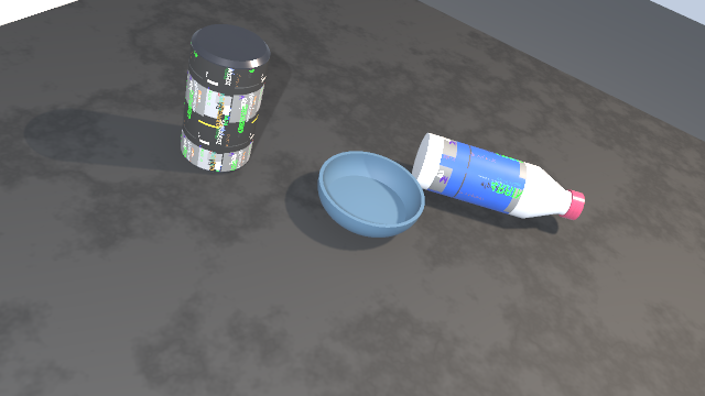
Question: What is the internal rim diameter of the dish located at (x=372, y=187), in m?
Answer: 0.096

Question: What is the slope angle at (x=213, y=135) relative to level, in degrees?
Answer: 90

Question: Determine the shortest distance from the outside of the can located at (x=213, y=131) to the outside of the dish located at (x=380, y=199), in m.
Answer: 0.070

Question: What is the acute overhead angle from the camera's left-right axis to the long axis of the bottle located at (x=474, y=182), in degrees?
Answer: 8

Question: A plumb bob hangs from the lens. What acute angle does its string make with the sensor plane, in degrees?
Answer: 41

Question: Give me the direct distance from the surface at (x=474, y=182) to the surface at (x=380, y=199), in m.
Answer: 0.095

